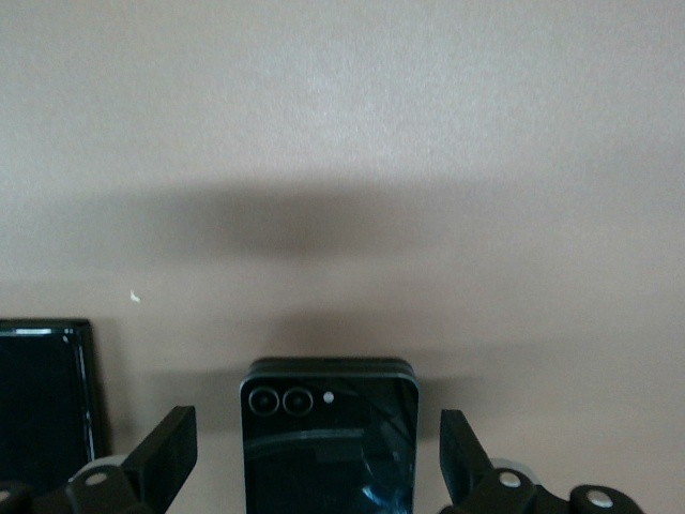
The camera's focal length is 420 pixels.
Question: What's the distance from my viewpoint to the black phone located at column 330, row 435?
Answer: 16.6 centimeters

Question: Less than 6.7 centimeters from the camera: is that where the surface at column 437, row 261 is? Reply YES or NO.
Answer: NO

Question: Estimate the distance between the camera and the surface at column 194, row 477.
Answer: 18.6 centimeters

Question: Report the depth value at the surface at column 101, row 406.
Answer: 17.7 centimeters

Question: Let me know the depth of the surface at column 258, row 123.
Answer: 15.3 centimeters

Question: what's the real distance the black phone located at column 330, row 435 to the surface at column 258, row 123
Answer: 12.4 centimeters

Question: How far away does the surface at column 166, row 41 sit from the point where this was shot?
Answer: 14.6 centimeters

